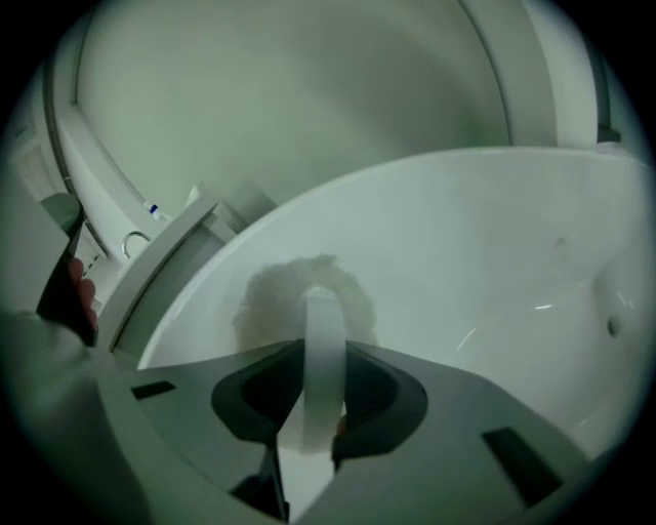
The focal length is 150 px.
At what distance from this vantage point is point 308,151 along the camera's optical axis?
366 mm

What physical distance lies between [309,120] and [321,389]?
1.639 feet

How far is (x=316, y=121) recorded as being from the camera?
30.6 cm

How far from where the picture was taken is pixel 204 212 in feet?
1.036

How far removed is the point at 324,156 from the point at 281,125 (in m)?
0.146

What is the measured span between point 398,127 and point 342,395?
490 mm

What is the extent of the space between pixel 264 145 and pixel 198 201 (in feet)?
0.796

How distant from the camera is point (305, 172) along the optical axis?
0.412 meters

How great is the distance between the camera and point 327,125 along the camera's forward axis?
31.0 cm

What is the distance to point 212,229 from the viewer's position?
36.5 centimetres

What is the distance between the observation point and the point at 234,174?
442 millimetres

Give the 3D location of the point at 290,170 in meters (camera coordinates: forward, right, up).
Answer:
(0.414, -0.104, 0.280)

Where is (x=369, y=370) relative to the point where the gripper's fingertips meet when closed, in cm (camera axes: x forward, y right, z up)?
(-3.4, 3.1, -0.4)

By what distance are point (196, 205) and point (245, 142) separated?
0.242 meters

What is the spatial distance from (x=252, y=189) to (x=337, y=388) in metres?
0.580

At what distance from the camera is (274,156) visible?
387 mm

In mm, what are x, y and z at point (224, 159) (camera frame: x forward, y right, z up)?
(403, -335, 351)

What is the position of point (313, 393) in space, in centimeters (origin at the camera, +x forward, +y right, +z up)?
(8.7, -0.8, -8.7)

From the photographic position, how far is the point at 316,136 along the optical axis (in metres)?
0.335
